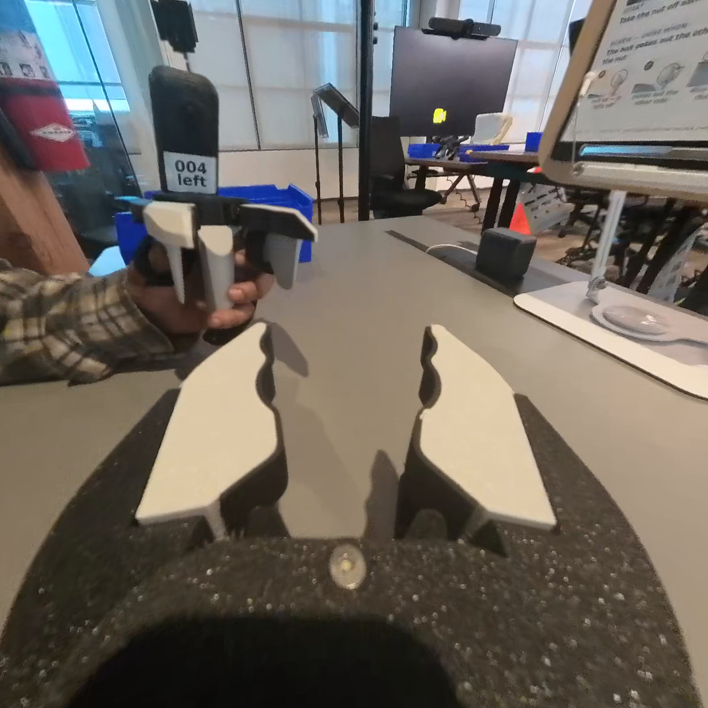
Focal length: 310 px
**Question:** how far away is the point at 395,40 from the point at 272,482
Answer in inches.
**Answer:** 184.5

**Question:** how far away is the point at 156,177 from the point at 66,245
Answer in inches.
**Answer:** 160.6

**Question:** how far away is the point at 690,104 from the point at 147,238
Answer in inches.
**Answer:** 17.5

